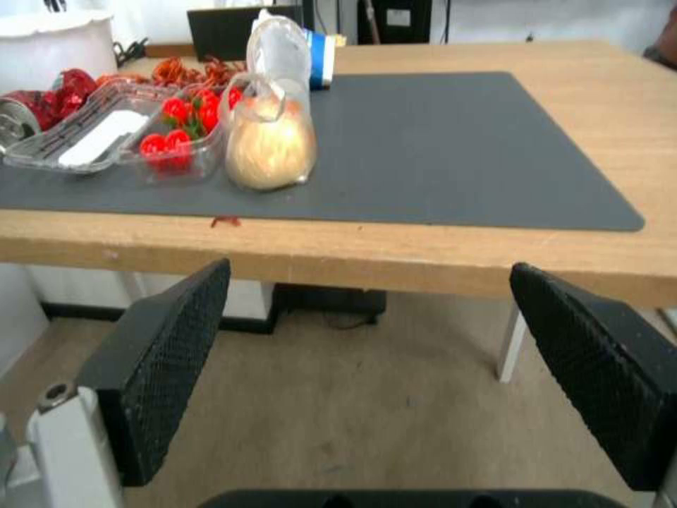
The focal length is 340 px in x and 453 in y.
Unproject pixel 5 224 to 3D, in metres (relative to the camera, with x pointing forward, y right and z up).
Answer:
(0.296, -0.292, 0.020)

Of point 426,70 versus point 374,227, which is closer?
point 374,227

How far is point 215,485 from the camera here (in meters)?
0.859

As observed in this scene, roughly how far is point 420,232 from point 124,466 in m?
0.207

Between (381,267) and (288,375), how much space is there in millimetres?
906

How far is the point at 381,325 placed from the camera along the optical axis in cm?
119.8

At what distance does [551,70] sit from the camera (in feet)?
1.715

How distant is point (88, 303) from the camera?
1.253 metres

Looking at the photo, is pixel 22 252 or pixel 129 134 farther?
pixel 129 134

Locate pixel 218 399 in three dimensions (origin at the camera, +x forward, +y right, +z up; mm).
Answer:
(1024, -362, -324)

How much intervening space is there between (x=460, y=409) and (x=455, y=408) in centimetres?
1.6

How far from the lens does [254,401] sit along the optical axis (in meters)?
1.015

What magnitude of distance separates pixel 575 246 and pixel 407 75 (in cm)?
40.5

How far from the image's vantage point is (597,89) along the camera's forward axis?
1.420 ft

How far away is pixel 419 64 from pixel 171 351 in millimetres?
616

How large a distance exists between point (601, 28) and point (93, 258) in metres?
3.168

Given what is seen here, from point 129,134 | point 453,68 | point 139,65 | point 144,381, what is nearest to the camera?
point 144,381

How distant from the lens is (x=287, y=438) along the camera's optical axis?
932mm

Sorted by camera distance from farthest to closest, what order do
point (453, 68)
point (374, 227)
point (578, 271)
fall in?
point (453, 68) > point (374, 227) > point (578, 271)

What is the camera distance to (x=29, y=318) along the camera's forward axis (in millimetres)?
1204

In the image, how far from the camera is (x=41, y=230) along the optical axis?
285 millimetres

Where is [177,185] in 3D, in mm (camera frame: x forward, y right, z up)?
(323, -154, 50)

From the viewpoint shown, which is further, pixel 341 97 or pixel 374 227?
pixel 341 97
